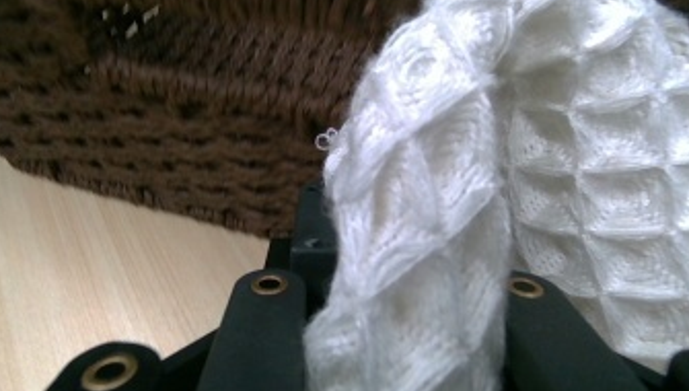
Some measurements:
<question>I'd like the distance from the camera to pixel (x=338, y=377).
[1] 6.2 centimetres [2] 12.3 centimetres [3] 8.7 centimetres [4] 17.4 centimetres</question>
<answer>1</answer>
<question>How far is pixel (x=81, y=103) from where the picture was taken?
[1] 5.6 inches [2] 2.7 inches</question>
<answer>1</answer>
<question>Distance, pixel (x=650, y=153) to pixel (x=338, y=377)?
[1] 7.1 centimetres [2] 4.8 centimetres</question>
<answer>1</answer>
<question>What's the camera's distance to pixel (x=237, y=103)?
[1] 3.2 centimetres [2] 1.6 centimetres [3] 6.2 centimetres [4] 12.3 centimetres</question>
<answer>4</answer>
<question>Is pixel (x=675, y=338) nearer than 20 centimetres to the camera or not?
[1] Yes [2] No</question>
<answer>1</answer>
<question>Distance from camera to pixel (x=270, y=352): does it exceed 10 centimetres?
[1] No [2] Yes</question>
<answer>1</answer>
